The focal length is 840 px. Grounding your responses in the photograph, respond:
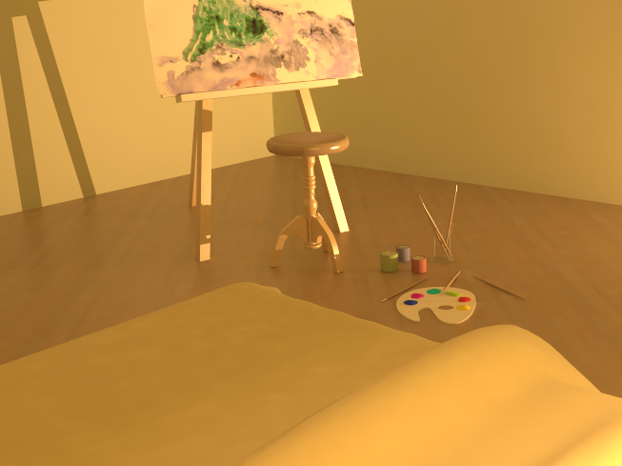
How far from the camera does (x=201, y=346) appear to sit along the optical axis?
70.6 inches

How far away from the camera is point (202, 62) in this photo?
369 cm

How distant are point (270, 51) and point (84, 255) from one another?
4.20 feet

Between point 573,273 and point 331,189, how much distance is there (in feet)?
4.05

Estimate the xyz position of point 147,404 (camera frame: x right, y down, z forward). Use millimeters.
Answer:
(-299, 313, 1552)

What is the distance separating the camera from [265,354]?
1.74m

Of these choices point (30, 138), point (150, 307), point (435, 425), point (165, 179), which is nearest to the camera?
point (435, 425)

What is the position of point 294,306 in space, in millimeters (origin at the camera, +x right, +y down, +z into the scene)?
(-38, 172, 1986)

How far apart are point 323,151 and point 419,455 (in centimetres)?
217

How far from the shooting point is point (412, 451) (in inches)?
52.9

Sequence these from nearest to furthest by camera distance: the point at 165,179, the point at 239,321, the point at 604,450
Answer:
the point at 604,450, the point at 239,321, the point at 165,179

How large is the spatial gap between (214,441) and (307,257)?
7.77 feet

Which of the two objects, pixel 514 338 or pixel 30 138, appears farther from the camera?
pixel 30 138

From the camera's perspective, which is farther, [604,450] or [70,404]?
[70,404]

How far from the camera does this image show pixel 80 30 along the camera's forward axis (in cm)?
491

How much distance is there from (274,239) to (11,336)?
55.7 inches

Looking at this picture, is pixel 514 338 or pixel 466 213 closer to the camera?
pixel 514 338

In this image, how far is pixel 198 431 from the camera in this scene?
1449 mm

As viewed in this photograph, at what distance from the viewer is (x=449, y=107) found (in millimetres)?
5019

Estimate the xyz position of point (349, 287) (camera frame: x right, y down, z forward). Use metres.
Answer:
(0.15, 0.22, 3.37)

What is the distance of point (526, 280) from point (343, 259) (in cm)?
80

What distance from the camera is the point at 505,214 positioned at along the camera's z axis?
432 centimetres

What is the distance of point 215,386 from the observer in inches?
63.4
